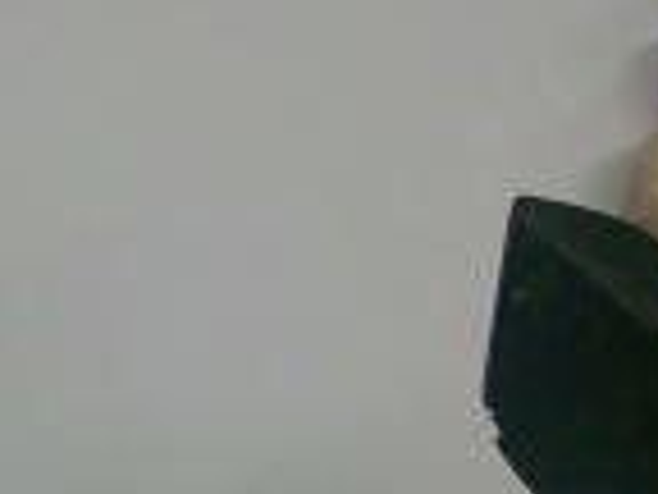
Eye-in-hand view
3D dist point (559, 345) to point (340, 295) (millimetres)	166
camera depth of point (358, 359) (millimetres)	248
relative depth point (381, 61) wrt point (340, 295) (millimetres)	97
distant one of point (175, 418), point (203, 157)	point (203, 157)
point (47, 189) camera distance (millimetres)	269
